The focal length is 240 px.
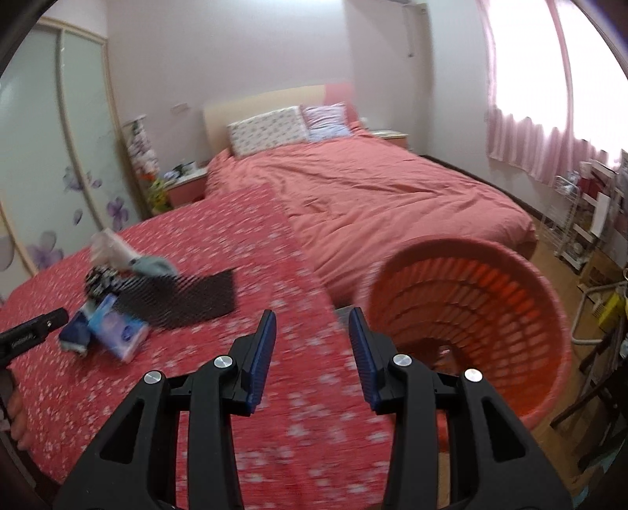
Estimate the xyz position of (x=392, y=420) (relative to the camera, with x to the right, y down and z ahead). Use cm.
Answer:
(5.5, 11.6, 13.6)

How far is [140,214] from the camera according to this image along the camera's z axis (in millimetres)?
1916

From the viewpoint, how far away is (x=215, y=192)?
1.319 m

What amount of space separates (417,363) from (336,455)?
0.354 ft

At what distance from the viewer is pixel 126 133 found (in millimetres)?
1503

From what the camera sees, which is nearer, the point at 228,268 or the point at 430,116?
the point at 228,268

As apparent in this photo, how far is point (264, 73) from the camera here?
1751mm

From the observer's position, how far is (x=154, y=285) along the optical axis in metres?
0.256

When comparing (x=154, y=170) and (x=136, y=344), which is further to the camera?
(x=154, y=170)

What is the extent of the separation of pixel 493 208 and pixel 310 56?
2.136 meters

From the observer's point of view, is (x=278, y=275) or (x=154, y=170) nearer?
(x=278, y=275)

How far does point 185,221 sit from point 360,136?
1.953 meters

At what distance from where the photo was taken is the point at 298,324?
216 millimetres

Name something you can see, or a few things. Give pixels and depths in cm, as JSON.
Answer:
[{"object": "blue-and-white packet", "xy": [118, 332], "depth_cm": 18.4}, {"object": "orange slatted basket", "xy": [511, 314], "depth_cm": 25.9}]

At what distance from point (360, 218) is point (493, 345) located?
0.625 metres

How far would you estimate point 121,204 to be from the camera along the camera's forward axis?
1552mm

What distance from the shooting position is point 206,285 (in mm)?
271

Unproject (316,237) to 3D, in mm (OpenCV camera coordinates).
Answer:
(6, -59, 754)
